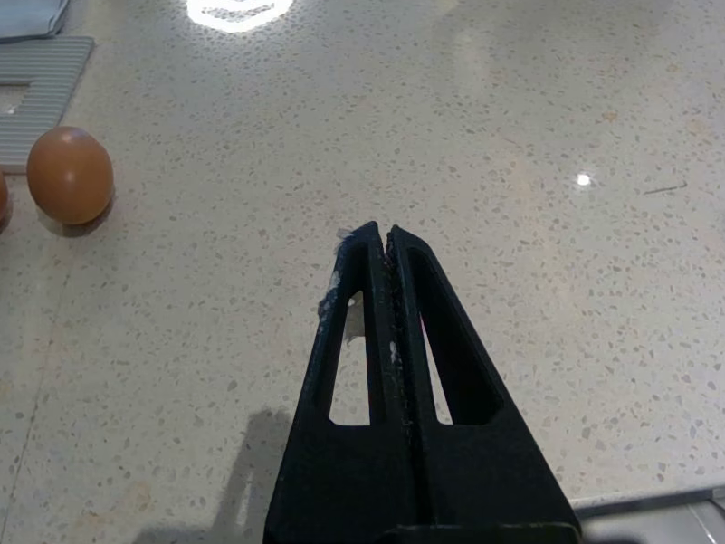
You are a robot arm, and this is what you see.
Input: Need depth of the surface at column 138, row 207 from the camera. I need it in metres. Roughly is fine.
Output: 0.33 m
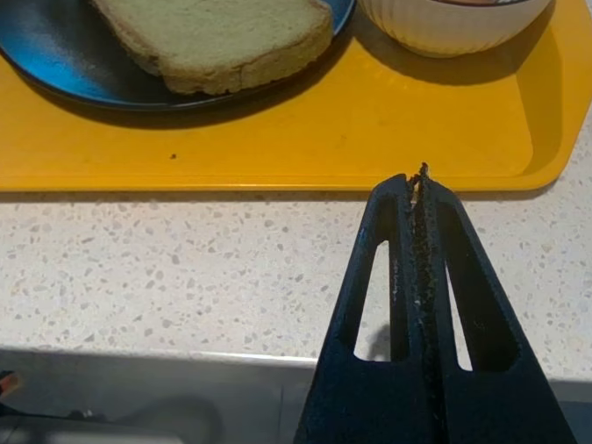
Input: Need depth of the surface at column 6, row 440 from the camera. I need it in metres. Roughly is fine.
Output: 0.84 m
